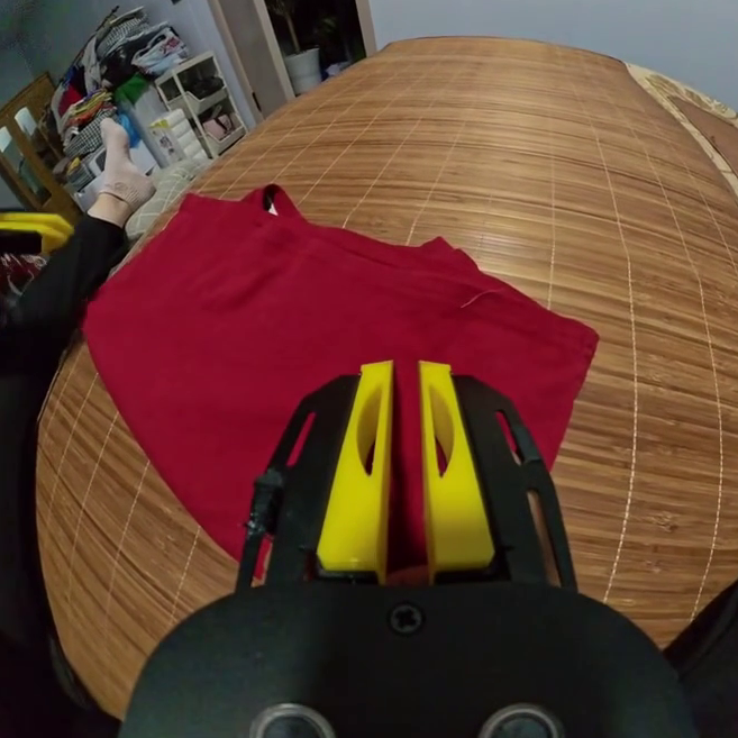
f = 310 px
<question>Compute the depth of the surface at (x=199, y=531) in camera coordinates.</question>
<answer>0.153 m</answer>
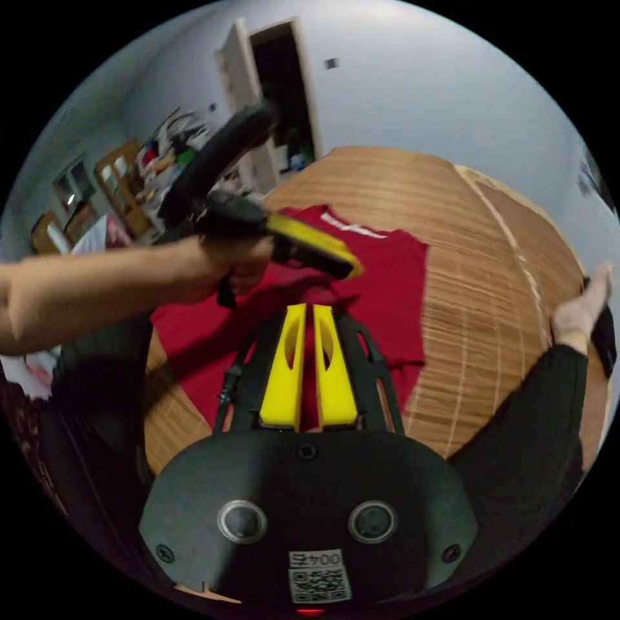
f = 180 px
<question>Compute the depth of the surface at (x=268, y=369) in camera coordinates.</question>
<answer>0.076 m</answer>
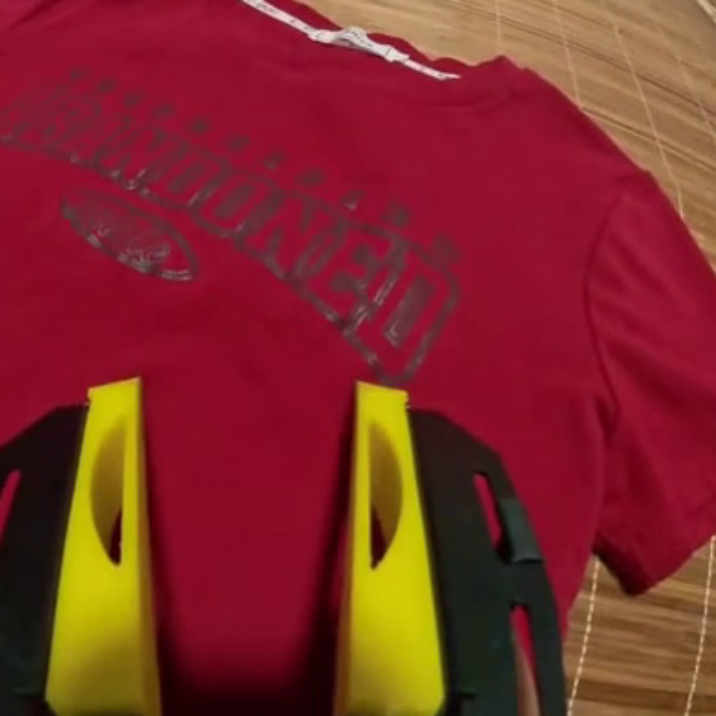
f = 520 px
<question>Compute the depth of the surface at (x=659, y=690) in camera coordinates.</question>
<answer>0.143 m</answer>
